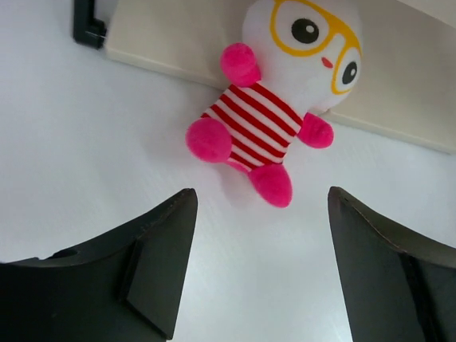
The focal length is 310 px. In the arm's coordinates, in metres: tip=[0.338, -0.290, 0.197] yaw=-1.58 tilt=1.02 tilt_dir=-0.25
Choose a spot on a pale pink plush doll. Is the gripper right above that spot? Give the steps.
Pale pink plush doll: at (295, 64)
Spot straight below the gripper: (200, 191)
Offset right in the picture ≈ 0.056 m
Offset up in the picture ≈ 0.102 m
Picture right, in the arm's axes = (cos(yaw), sin(yaw)) = (cos(-1.58), sin(-1.58)) = (-0.009, -1.000)
Picture up, in the arm's axes = (-sin(yaw), cos(yaw)) = (1.000, -0.009)
Move = offset right * picture right + offset up * picture up = 0.056 * (-0.009, -1.000) + 0.102 * (1.000, -0.009) = (0.101, -0.057) m
Goal = tip + move = (0.338, -0.290) + (0.101, -0.057) = (0.439, -0.347) m
Distance to move = sqrt(0.101^2 + (-0.057)^2) = 0.116 m
Lined up (within 0.02 m)? 0.116 >= 0.02, so no
